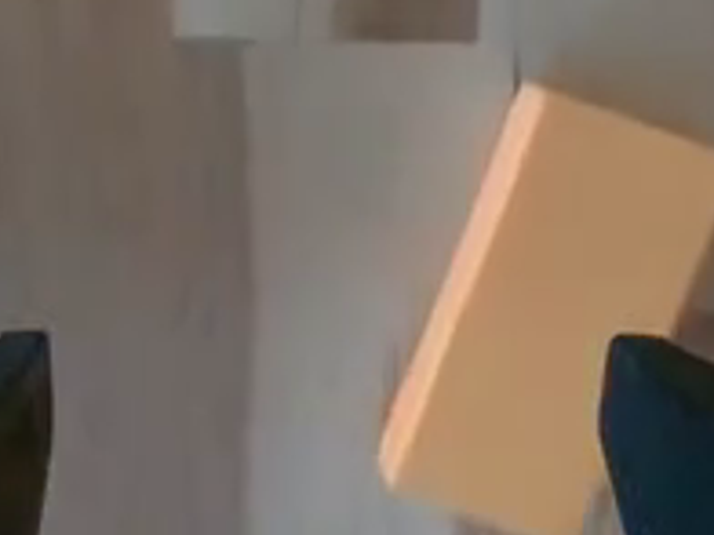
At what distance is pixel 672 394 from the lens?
0.322 feet

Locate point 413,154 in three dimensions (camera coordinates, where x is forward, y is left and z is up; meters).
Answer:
(0.177, -0.008, 0.017)

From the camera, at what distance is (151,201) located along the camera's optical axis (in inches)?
6.93

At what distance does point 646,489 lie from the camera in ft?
0.339

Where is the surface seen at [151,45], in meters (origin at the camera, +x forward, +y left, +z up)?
(0.171, 0.031, 0.033)

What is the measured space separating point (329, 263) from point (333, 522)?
4.2 centimetres

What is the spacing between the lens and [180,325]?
0.181 m

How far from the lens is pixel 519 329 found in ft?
0.557

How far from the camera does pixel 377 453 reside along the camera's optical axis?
0.188 meters

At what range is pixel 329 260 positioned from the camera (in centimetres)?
18.0

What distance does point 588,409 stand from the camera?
0.173 m

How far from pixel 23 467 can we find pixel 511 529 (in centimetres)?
9.8

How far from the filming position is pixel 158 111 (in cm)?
17.3

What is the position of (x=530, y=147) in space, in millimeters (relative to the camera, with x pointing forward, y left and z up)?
(165, -23, 17)
